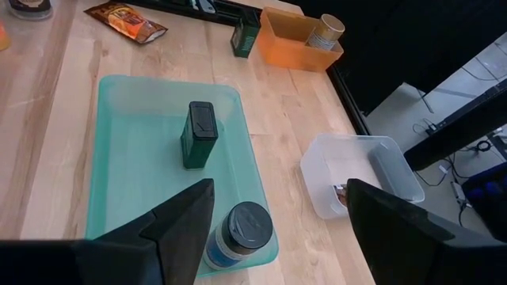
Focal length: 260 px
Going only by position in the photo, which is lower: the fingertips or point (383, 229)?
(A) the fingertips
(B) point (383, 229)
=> B
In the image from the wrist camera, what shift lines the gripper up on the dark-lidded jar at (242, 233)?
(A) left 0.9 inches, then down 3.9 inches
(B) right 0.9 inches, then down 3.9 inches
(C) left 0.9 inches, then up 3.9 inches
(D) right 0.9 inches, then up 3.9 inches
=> A
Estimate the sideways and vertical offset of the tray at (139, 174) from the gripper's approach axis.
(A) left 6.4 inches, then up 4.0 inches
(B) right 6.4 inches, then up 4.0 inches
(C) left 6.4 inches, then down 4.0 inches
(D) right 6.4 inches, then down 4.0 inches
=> C
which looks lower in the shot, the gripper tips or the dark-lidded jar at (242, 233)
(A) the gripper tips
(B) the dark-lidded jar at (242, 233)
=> B
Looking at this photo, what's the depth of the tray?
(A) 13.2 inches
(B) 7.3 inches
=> A
